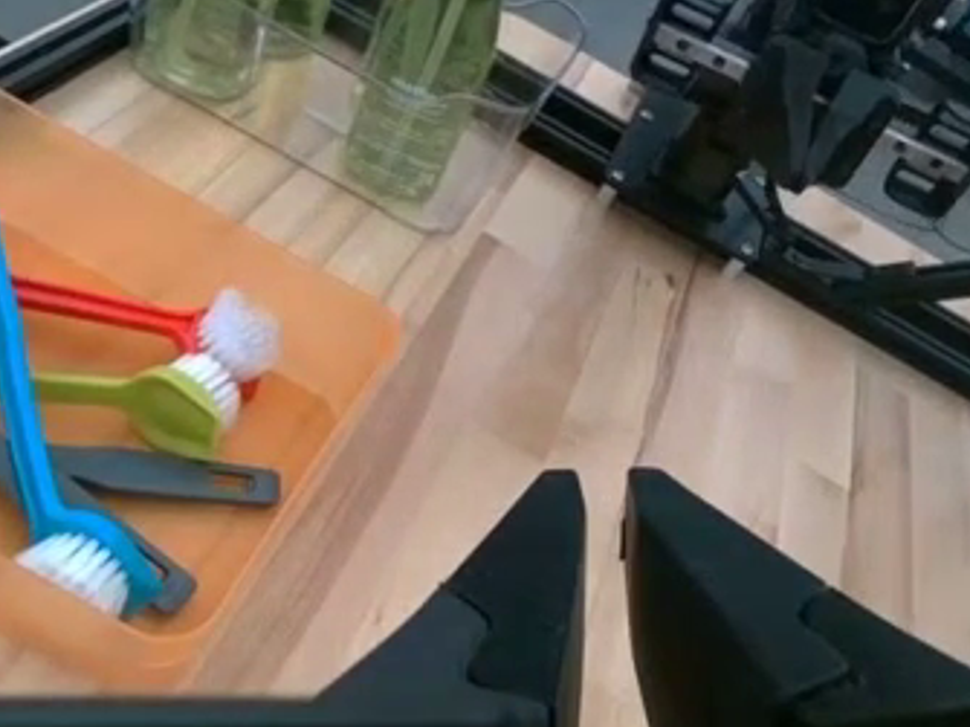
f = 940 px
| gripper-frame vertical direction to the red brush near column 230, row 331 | down |
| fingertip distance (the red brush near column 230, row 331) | 33.8 centimeters |
